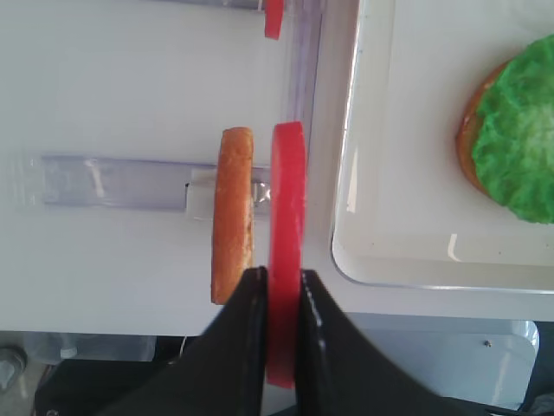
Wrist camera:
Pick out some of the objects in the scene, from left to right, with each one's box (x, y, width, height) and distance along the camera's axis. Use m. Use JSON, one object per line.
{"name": "brown bun", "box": [211, 127, 43, 177], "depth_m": 0.184}
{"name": "white tray", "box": [332, 0, 222, 291], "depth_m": 0.294}
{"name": "brown bun", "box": [455, 62, 52, 133], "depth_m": 0.266}
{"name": "green lettuce", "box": [473, 35, 81, 189], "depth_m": 0.265}

